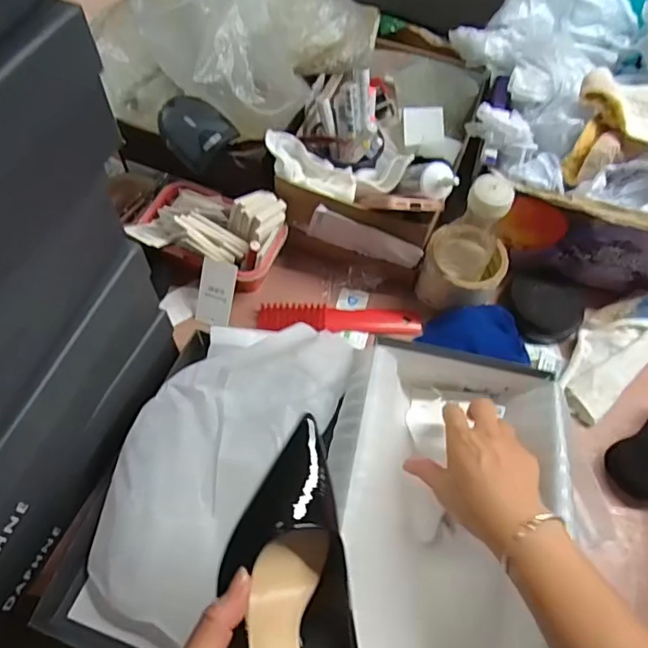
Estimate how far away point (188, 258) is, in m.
0.598
